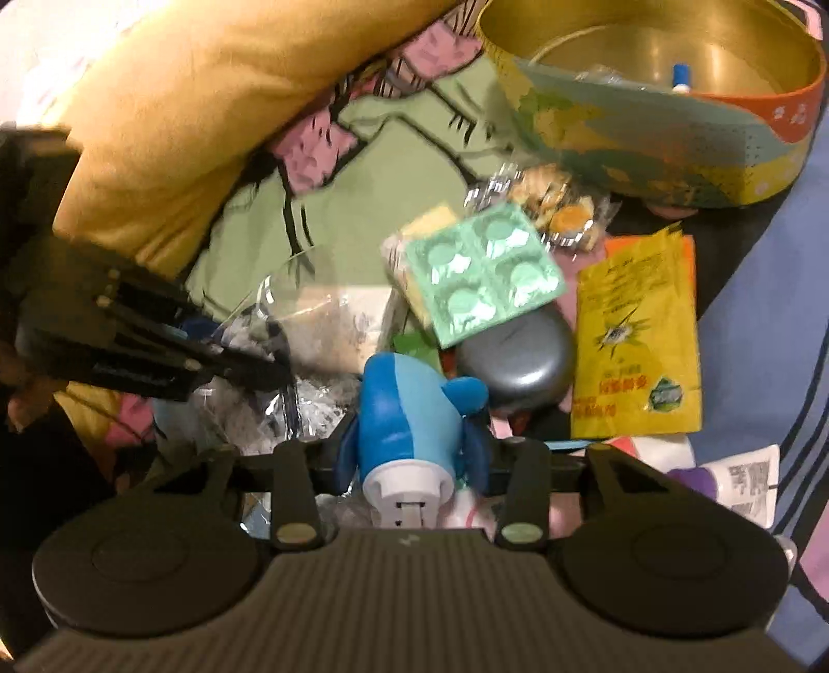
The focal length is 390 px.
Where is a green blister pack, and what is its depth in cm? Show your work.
Position in the image: (482, 269)
Edge pixels: (423, 297), (542, 244)
Size in pixels = √((542 - 423)² + (297 - 244)²) = 130 px
Actual size ≈ 7.0 cm
Distance from the camera = focal length · actual size / size in pixels = 390 · 7.0 / 130 = 21.0 cm
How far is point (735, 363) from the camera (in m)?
0.138
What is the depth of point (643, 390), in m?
0.135
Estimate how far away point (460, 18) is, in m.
0.355
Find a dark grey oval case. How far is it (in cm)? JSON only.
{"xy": [524, 363], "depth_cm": 16.8}
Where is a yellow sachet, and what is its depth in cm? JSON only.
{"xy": [638, 342], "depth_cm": 14.4}
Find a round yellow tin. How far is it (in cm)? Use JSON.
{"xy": [648, 119], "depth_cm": 14.4}
